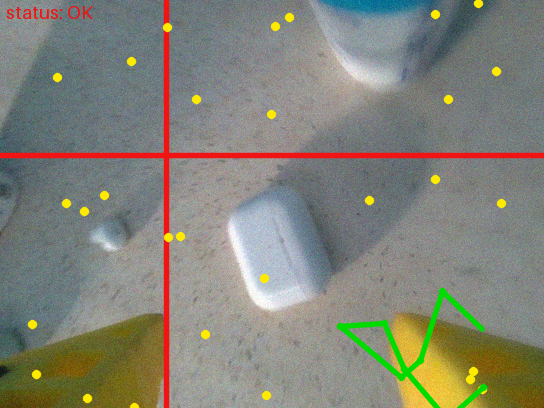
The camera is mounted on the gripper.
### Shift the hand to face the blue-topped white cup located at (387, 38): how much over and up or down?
Right: 3.9cm, up: 7.4cm

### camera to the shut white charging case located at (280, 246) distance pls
16.3cm

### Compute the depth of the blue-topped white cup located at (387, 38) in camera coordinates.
11.9cm

